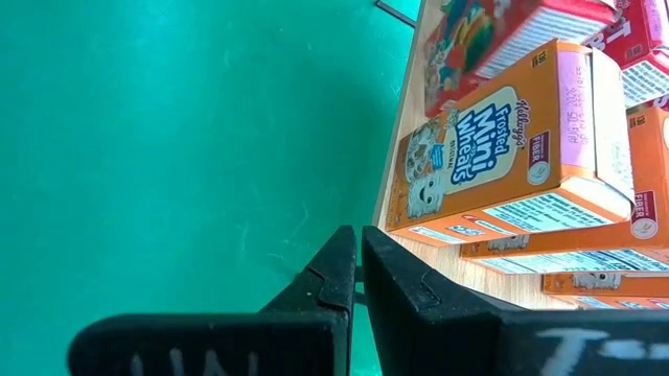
the spot at pixel column 161, row 281 or the spot at pixel column 274, row 74 nearer camera = spot at pixel column 161, row 281
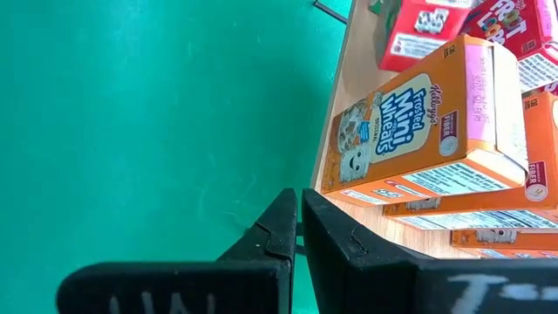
the spot at pixel column 221, row 194 or the spot at pixel column 209, row 271 nearer camera = spot at pixel column 209, row 271
